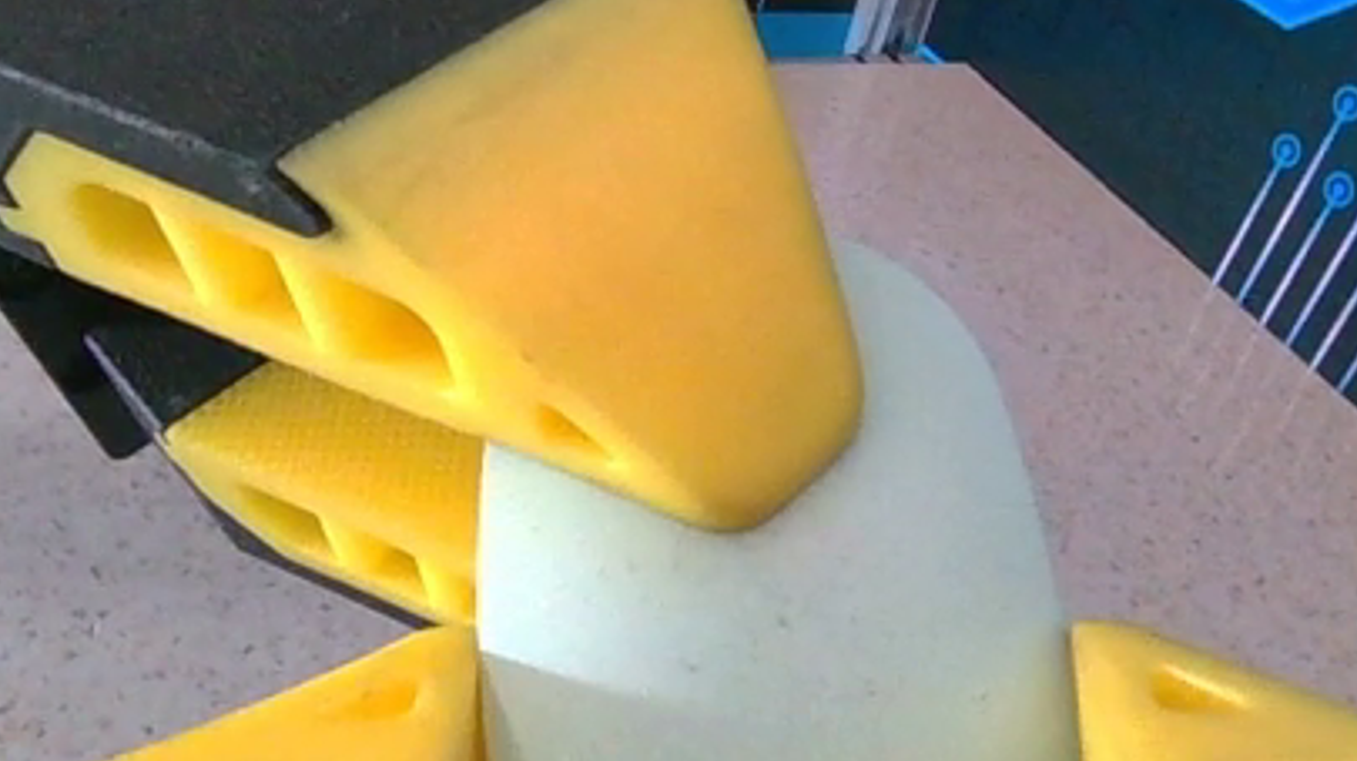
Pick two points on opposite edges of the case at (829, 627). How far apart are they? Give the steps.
Actual size ≈ 3.9 cm
Edges: (483, 653), (1068, 610)
Size in the image = sqrt((1068 - 483)^2 + (653 - 610)^2) = 587 px
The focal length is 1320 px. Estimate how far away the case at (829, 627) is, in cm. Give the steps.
Depth = focal length * actual size / size in the image = 1320 * 3.9 / 587 = 8.8 cm
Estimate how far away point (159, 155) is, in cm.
8.2
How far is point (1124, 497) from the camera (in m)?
0.55
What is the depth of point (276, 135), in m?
0.08
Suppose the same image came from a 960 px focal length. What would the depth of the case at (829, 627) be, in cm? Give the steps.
Depth = focal length * actual size / size in the image = 960 * 3.9 / 587 = 6.4 cm
